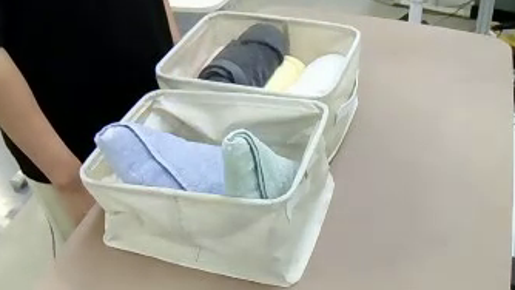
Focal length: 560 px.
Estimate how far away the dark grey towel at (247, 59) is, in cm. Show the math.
True size ≈ 8.2 cm
Opposite edges: (231, 43), (268, 80)
Size in the image = √((268 − 231)² + (80 − 43)²) = 52 px
Depth = focal length × true size / size in the image = 560 × 8.2 / 52 = 88.3 cm
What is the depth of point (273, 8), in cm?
352.0
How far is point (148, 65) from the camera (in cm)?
89.6
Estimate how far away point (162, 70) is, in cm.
80.9
